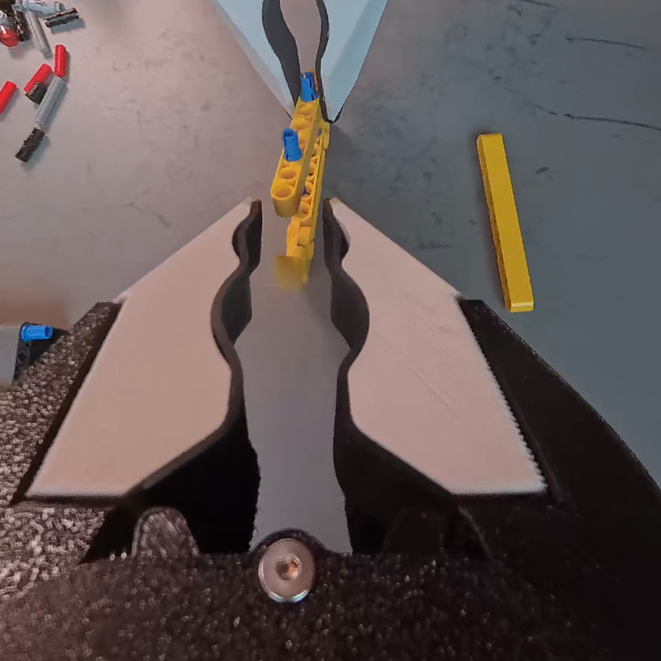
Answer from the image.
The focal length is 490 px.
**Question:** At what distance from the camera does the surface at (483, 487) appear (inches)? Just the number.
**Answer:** 2.7

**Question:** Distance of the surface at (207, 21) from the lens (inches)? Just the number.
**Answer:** 8.2

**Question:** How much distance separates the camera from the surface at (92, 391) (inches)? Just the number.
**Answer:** 3.0

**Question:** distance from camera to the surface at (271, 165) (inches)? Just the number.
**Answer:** 7.8

